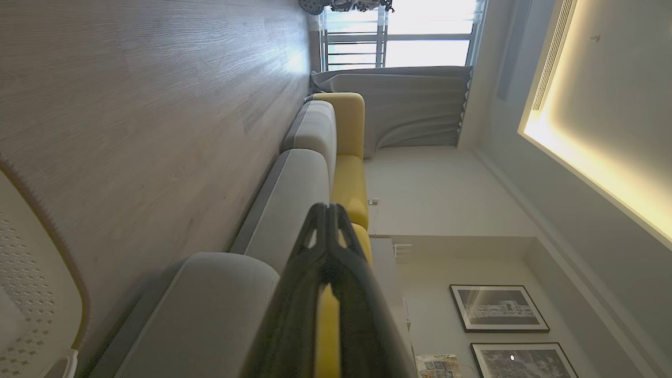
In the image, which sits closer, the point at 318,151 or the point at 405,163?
the point at 318,151

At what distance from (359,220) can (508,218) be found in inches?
62.38

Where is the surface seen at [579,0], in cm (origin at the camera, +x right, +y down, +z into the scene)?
(229.7, -178.0, 246.4)

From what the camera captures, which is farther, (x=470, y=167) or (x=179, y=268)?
(x=470, y=167)

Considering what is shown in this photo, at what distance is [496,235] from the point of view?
249.4cm

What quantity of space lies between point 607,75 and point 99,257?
3406 mm

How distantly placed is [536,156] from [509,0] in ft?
6.182

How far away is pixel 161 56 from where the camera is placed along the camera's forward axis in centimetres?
71.8

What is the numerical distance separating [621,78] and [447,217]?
179.2 centimetres

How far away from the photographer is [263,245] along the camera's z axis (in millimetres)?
1080

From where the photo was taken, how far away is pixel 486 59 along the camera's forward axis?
349.9cm

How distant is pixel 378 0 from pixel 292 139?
2.003 m

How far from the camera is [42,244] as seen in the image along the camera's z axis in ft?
1.062

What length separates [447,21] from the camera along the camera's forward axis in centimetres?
342.6

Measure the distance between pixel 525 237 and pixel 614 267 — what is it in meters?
0.627

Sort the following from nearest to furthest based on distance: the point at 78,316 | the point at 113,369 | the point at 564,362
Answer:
the point at 78,316, the point at 113,369, the point at 564,362

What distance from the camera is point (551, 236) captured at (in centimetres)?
253.6

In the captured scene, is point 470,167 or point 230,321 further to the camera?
point 470,167

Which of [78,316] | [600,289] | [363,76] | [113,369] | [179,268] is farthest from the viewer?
[363,76]

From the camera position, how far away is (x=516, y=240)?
253.7 centimetres

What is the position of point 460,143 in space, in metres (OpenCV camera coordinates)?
(1.818, -0.669, 4.085)

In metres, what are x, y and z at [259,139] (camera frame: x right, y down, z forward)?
(-0.429, -0.277, 1.569)

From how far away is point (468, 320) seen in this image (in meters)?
2.071
